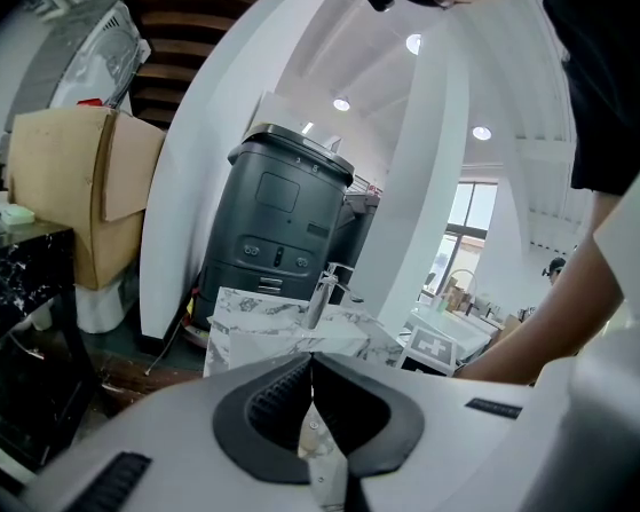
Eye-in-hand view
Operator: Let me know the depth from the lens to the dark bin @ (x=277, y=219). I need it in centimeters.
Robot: Approx. 67 centimeters
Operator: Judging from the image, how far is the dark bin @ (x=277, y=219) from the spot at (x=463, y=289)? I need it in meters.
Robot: Approx. 5.59 meters
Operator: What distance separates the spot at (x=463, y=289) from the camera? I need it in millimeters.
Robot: Approx. 4133 millimeters
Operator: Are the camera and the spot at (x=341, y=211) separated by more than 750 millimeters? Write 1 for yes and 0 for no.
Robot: 1
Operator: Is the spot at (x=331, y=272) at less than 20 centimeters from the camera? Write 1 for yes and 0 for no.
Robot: 0
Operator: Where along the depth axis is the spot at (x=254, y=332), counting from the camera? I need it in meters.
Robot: Approx. 0.31 meters
